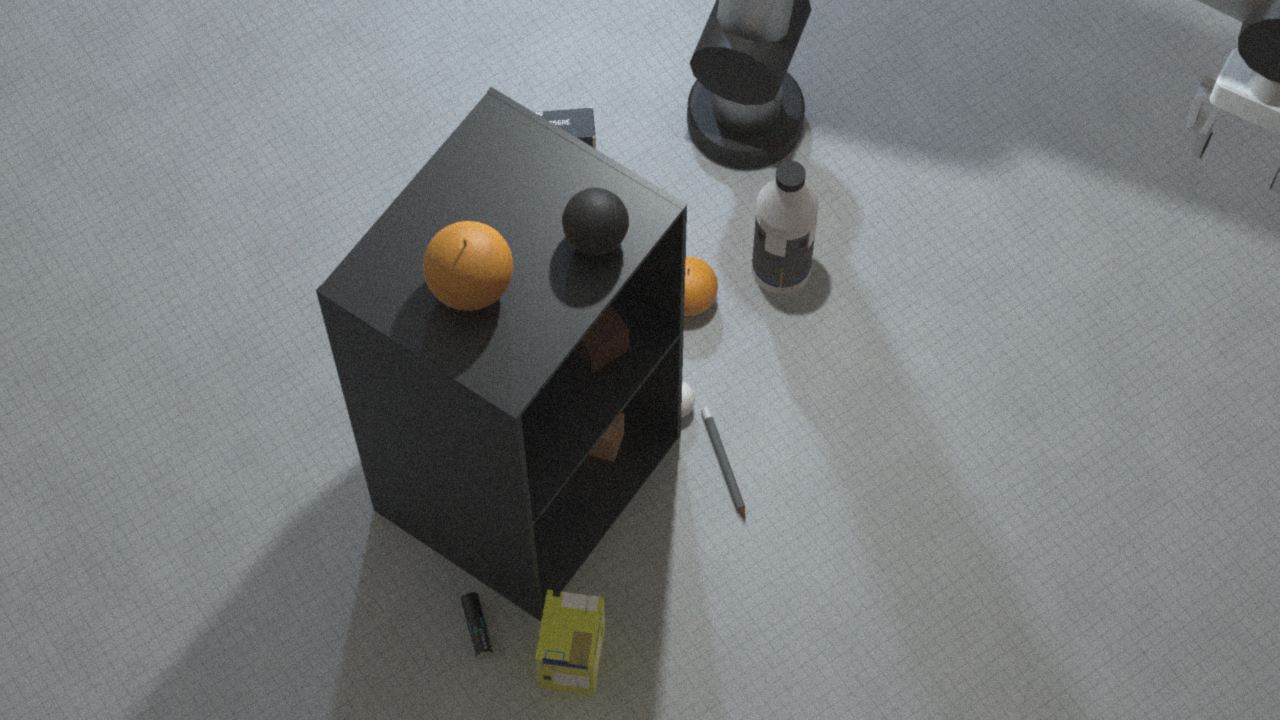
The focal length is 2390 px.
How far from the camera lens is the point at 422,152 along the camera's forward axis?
103.96 inches

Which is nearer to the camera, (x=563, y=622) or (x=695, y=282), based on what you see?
(x=563, y=622)

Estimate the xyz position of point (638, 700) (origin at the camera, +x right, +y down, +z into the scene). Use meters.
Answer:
(-0.001, 0.336, 2.356)

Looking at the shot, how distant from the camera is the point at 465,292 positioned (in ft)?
6.448

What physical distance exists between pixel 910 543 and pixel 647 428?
29.6cm

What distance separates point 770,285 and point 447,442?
1.784ft

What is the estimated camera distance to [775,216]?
2.430 meters

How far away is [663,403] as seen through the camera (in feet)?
7.964

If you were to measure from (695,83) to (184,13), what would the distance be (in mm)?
594

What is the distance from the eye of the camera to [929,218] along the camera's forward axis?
260.1cm

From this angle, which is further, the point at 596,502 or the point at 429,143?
the point at 429,143

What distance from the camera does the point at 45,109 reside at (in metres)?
2.668

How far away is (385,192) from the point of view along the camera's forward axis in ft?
8.589

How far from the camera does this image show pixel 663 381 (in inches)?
93.80

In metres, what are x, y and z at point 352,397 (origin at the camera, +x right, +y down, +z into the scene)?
(-0.264, 0.034, 2.194)

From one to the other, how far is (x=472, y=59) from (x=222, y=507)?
0.598 m

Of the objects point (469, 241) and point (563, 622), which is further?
point (563, 622)
